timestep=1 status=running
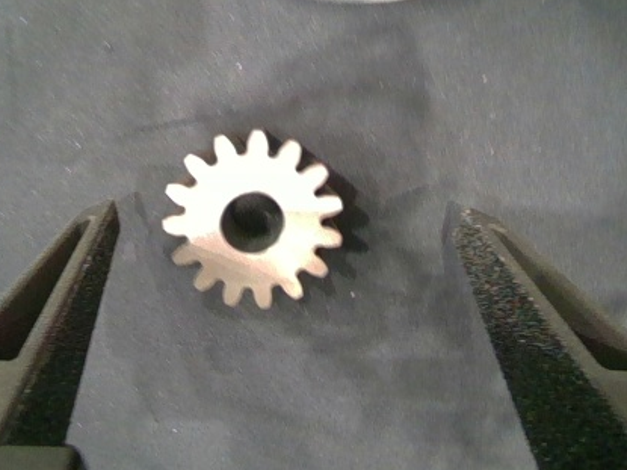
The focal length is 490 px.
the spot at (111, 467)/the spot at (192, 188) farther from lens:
spot at (111, 467)
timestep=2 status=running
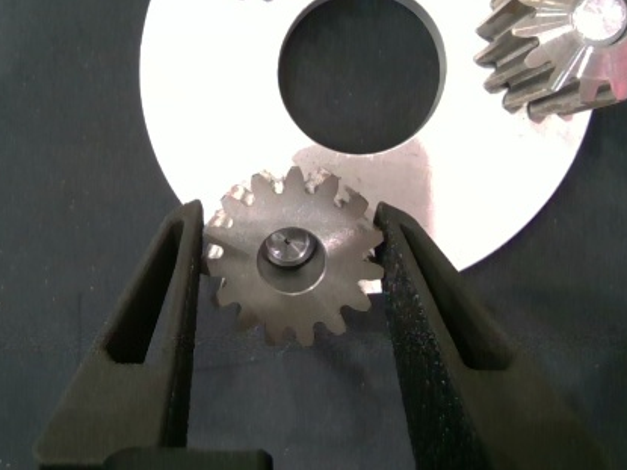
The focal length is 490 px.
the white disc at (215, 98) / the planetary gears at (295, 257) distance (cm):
6.7
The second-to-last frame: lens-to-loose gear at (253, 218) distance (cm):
13.8
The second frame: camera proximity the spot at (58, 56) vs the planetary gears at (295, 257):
planetary gears at (295, 257)
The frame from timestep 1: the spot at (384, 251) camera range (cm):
14.7
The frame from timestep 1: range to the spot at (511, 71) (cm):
14.0
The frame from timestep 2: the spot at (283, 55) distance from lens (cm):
15.7
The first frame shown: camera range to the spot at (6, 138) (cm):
12.8
